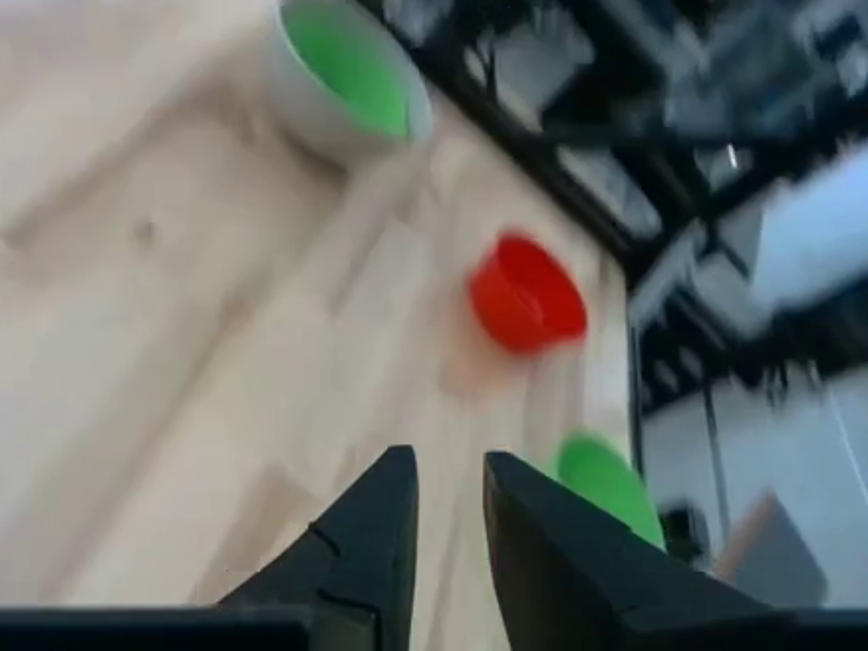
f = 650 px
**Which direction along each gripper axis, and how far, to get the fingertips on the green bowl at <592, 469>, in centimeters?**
Move the gripper 13.4 centimeters right, 17.6 centimeters down and 31.6 centimeters forward.

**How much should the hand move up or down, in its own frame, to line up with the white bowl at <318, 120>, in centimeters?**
Go 6.2 centimeters up.

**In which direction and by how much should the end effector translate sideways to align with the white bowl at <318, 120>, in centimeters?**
About 6.0 centimeters left.

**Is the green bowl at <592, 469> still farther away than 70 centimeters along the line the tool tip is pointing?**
No.

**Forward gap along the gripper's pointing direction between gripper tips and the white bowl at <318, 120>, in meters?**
Around 0.356 meters forward.

